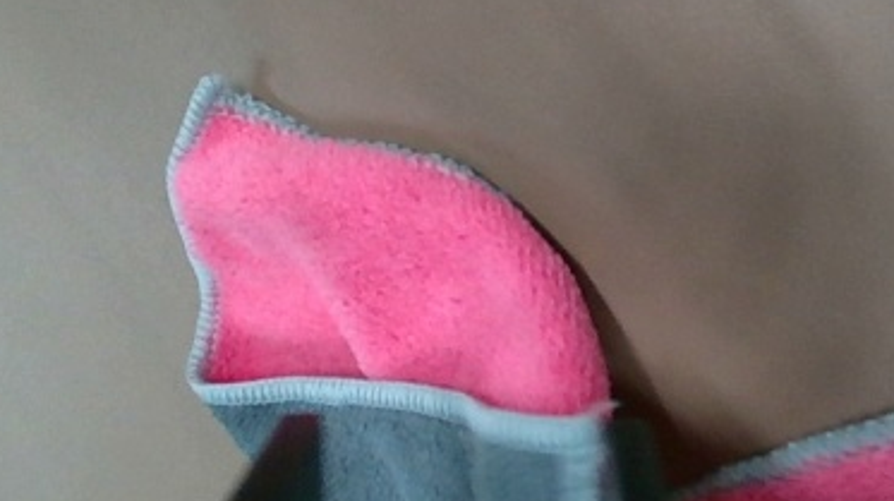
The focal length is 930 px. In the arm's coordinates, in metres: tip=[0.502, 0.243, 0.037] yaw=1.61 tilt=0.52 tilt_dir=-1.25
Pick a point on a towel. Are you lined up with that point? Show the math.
Towel: pixel (384, 298)
Where the gripper would land: (474, 456)
Offset right in the image ≈ -0.039 m
Offset up in the image ≈ 0.013 m
Image right, in the arm's axes = (cos(yaw), sin(yaw)) = (cos(1.61), sin(1.61)) = (-0.039, 0.999)
Image up, in the arm's axes = (-sin(yaw), cos(yaw)) = (-0.999, -0.039)
Move = offset right · image right + offset up · image up = -0.039 · (-0.039, 0.999) + 0.013 · (-0.999, -0.039) = (-0.011, -0.039) m
Goal = tip + move = (0.502, 0.243) + (-0.011, -0.039) = (0.491, 0.204) m
Distance to move = √((-0.011)² + (-0.039)²) = 0.041 m
Lined up (within 0.02 m)? 0.041 ≥ 0.02, so no
